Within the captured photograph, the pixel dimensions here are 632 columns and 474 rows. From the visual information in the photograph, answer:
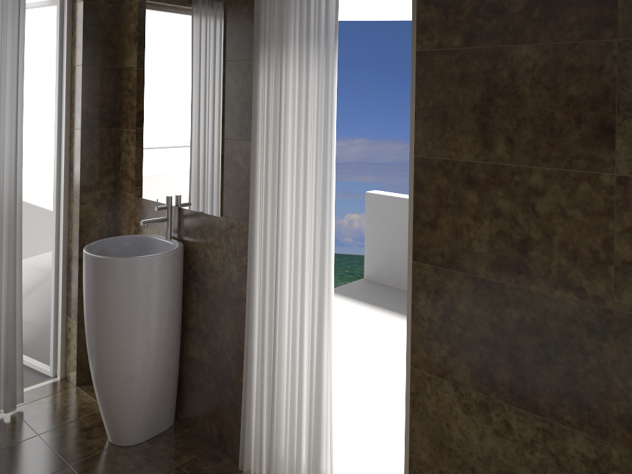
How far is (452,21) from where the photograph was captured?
5.79 ft

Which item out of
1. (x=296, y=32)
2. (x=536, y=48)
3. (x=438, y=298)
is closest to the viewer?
(x=536, y=48)

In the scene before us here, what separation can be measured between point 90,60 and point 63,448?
6.29 ft

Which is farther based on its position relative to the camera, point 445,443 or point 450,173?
point 445,443

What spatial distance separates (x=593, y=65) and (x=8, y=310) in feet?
9.52

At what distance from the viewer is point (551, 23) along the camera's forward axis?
1.56m

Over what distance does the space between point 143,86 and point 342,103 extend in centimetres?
1369

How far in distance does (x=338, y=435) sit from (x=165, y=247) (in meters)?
1.25

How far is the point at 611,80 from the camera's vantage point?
1488mm

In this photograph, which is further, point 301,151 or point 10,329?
point 10,329

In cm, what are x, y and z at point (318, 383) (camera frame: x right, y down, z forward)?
(1, 53, 237)

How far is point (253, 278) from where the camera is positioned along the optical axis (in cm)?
257

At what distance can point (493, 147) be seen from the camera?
176cm

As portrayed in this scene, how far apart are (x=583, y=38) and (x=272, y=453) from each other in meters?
1.99

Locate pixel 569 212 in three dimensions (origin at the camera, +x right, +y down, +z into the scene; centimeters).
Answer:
(71, -7, 164)

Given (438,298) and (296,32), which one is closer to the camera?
(438,298)

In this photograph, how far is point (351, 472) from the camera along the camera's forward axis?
2.87 m

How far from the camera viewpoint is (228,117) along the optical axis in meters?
2.61

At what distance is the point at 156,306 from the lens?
109 inches

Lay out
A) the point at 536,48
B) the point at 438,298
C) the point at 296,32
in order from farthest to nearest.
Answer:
1. the point at 296,32
2. the point at 438,298
3. the point at 536,48

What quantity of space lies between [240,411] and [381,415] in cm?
86

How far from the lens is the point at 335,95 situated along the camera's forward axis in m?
2.13

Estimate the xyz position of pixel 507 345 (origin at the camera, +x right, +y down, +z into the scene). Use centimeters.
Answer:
(57, 31, 185)
